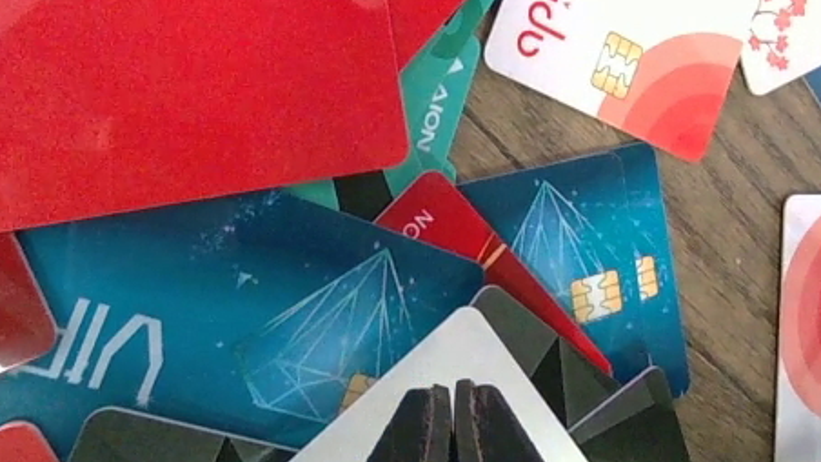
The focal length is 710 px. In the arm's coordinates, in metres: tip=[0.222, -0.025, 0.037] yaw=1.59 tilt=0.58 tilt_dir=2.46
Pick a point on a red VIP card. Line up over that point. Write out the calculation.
Red VIP card: pixel (104, 33)
Going straight down, the gripper lands at: (400, 383)
Gap right in the image ≈ -0.043 m
Gap up in the image ≈ 0.054 m
Image right, in the arm's axes = (cos(yaw), sin(yaw)) = (cos(1.59), sin(1.59)) = (-0.019, 1.000)
Image up, in the arm's axes = (-sin(yaw), cos(yaw)) = (-1.000, -0.019)
Move = gap right × image right + gap up × image up = -0.043 × (-0.019, 1.000) + 0.054 × (-1.000, -0.019) = (-0.053, -0.044) m
New position = tip + move = (0.222, -0.025) + (-0.053, -0.044) = (0.169, -0.069) m
Distance to move = √((-0.053)² + (-0.044)²) = 0.069 m
Already lined up (within 0.02 m)? 0.069 ≥ 0.02, so no
